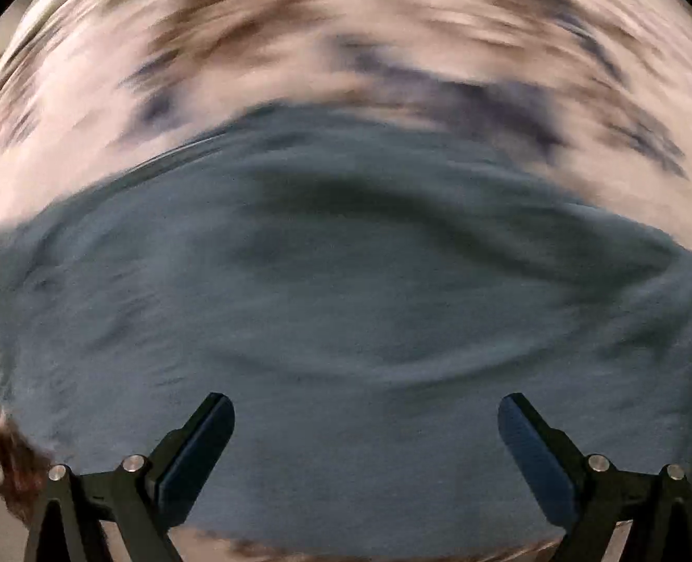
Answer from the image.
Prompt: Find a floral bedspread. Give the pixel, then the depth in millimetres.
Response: (311, 52), 281 millimetres

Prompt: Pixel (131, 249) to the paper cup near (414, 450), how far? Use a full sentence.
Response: This photo doesn't show any paper cup.

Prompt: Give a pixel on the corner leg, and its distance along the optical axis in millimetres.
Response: I'd need a view that shows the corner leg, and this one doesn't.

